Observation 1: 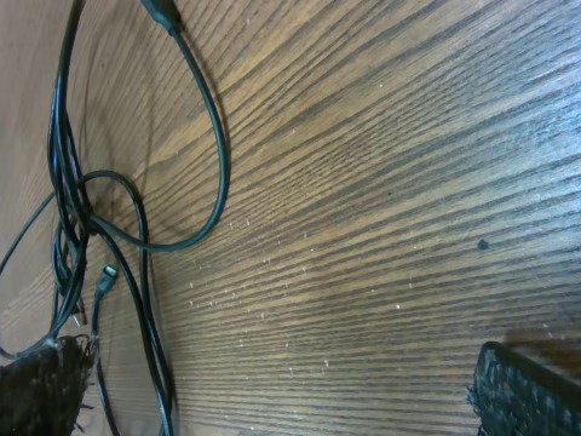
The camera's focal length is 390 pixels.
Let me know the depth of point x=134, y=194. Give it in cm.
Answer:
26.1
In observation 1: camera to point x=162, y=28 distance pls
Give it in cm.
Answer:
22.1
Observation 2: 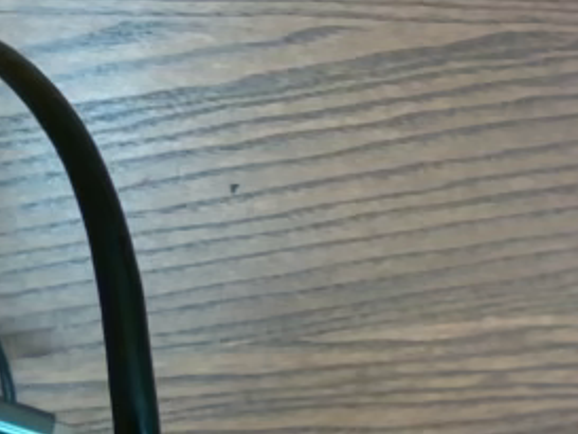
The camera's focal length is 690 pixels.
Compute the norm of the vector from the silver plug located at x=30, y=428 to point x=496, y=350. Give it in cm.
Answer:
20.0
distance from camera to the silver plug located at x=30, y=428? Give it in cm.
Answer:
22.6
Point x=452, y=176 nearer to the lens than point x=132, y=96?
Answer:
no
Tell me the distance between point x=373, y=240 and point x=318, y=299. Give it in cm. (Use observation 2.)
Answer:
3.3
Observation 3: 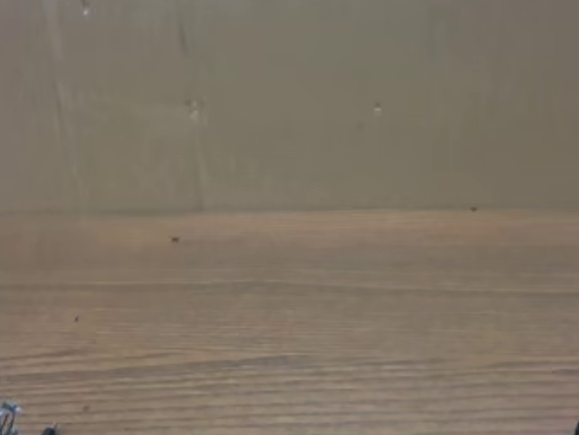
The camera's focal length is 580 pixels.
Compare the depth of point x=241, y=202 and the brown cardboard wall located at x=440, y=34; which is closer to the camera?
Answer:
brown cardboard wall located at x=440, y=34
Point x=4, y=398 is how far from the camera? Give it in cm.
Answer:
38.6
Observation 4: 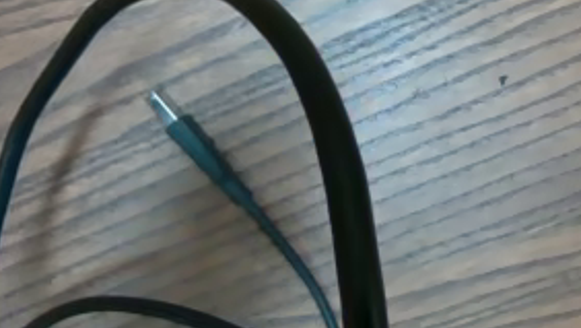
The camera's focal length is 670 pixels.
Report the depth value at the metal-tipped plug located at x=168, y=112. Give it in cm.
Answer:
24.9
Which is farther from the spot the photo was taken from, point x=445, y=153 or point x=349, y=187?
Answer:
point x=445, y=153
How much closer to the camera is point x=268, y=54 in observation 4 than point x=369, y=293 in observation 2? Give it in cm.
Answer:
3.9
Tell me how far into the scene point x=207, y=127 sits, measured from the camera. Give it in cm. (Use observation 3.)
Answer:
62.2
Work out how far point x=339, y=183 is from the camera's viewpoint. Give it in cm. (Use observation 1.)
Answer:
14.3
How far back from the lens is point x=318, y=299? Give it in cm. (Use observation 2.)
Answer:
27.8
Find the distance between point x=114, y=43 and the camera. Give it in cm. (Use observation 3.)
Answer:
59.9
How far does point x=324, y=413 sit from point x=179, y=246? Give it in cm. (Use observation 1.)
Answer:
11.8
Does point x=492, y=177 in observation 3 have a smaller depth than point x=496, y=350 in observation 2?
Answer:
no
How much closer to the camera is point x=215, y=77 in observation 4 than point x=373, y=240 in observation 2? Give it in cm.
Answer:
3.8
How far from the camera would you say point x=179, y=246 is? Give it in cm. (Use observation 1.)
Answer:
22.3
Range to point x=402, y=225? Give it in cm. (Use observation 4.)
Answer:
25.1
